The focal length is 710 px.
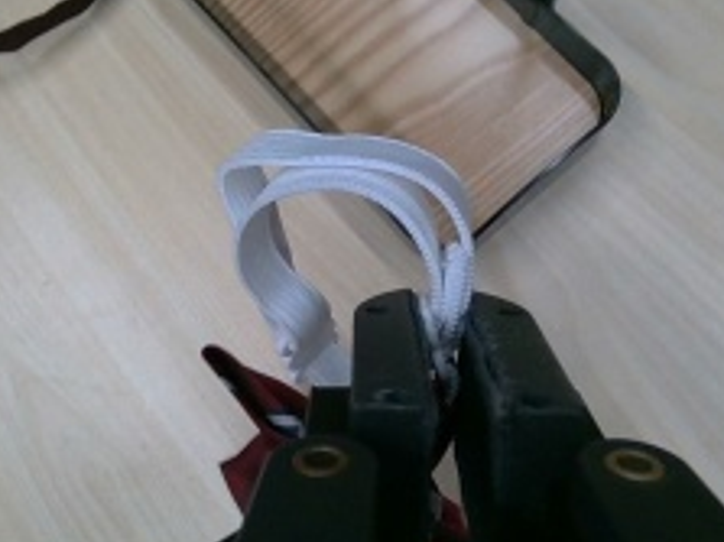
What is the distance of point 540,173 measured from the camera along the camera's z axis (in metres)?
0.28

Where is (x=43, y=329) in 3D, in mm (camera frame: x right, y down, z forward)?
(-135, 25, 298)

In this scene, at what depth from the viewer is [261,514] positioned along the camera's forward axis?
0.211ft

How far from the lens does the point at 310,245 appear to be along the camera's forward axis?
0.964 feet

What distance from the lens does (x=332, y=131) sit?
0.952 feet

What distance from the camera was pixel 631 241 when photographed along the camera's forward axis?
0.28m

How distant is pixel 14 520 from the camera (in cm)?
28.5

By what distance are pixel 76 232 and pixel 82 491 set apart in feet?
0.36

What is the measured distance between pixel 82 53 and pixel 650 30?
0.25 metres

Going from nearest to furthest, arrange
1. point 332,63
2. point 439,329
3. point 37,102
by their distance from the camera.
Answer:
point 439,329 < point 332,63 < point 37,102

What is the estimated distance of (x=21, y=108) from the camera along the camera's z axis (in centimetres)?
31.8

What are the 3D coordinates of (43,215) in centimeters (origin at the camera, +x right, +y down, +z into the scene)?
(-13.8, -2.4, 30.8)

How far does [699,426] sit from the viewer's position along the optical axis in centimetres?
26.5

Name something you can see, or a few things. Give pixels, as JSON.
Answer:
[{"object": "white elastic strap", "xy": [362, 212]}]

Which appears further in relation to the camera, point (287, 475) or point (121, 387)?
point (121, 387)

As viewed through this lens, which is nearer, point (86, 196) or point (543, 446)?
point (543, 446)

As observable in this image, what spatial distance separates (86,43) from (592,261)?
0.787 ft

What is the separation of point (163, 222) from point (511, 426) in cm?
25.0
